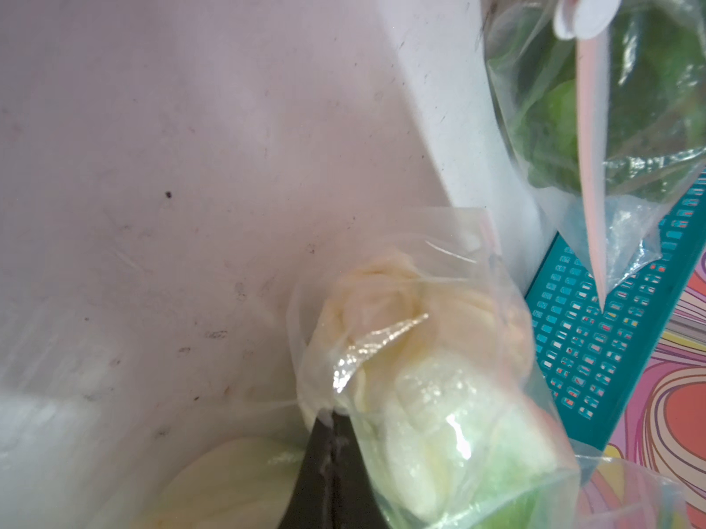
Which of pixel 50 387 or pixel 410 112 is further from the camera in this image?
pixel 410 112

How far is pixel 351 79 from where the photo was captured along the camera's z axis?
0.106 m

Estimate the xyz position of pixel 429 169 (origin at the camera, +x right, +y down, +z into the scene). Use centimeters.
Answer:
(3.9, -4.6, 15.6)

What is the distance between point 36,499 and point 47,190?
3.42 inches

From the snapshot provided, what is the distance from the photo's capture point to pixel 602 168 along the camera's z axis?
149mm

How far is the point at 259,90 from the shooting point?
8.5 cm

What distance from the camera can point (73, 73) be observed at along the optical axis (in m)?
0.058

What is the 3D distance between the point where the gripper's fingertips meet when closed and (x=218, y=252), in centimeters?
6.4

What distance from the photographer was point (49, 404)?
7.5cm

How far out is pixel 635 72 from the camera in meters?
0.116

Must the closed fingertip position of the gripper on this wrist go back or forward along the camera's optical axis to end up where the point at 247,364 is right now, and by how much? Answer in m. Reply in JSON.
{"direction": "forward", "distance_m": 0.023}

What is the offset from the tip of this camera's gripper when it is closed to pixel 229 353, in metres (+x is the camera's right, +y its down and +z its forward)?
(-0.040, -0.017, 0.016)

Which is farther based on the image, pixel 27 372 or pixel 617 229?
pixel 617 229

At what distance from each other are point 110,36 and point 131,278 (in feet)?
0.181

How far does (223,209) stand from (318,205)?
0.037 meters

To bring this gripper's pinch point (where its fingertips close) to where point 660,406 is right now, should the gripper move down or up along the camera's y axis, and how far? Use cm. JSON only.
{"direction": "down", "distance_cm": 23.6}

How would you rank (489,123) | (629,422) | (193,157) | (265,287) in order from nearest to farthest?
(193,157) → (265,287) → (489,123) → (629,422)

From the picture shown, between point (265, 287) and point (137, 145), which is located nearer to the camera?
point (137, 145)

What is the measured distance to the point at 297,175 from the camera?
0.104m

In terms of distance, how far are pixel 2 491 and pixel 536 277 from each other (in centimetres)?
42.3

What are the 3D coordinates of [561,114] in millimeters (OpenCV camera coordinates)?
(93, -63, 140)

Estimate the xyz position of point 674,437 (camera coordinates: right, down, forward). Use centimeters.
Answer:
(65.1, 33.0, 66.4)

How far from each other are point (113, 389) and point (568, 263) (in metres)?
0.399

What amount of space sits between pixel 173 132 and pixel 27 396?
7.6 centimetres

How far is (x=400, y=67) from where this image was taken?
12.0 cm

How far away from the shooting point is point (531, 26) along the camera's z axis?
123 mm

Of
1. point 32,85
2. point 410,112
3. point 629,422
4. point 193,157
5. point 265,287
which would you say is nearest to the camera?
point 32,85
